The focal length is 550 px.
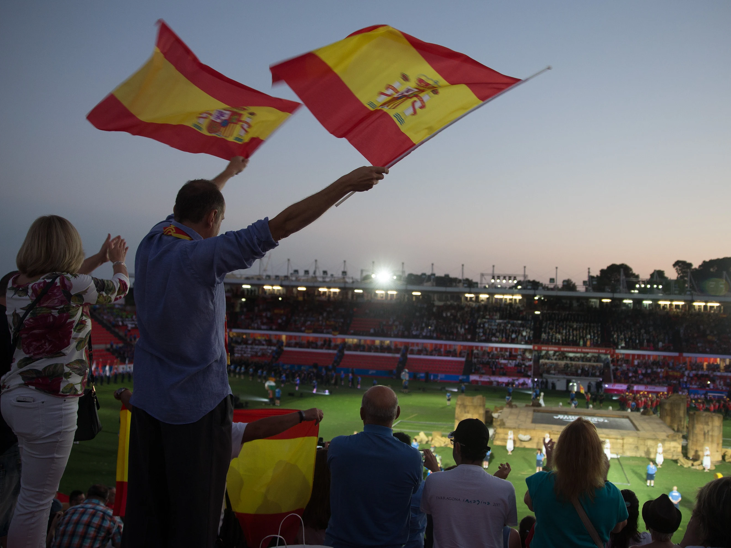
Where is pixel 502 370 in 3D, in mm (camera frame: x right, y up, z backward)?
(10882, -7641, -43556)

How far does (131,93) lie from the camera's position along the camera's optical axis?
406cm

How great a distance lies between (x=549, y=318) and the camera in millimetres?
52381

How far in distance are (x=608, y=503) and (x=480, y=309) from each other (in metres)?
53.1

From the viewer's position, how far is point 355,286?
54.2 meters

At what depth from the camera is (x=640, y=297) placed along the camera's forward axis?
1913 inches

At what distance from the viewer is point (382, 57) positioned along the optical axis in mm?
4517

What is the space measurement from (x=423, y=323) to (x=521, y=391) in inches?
599

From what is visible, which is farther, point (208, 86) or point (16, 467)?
point (208, 86)

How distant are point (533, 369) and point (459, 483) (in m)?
43.2

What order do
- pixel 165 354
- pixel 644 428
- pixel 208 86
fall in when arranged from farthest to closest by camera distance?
1. pixel 644 428
2. pixel 208 86
3. pixel 165 354

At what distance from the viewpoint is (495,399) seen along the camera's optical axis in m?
34.7

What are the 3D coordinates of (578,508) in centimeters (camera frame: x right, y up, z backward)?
(128, -141, -330)

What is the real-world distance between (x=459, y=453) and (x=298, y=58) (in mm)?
3047

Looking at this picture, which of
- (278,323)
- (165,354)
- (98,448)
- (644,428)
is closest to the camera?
(165,354)

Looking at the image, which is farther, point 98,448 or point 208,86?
point 98,448

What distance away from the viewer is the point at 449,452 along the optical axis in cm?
2119

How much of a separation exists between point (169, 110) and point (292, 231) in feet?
8.62

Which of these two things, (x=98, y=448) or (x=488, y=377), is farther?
(x=488, y=377)

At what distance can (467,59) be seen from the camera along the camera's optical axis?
186 inches

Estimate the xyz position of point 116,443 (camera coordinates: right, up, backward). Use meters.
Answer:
(-9.12, -6.23, -20.65)

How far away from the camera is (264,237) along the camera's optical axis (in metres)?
1.95

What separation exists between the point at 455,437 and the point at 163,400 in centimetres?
208
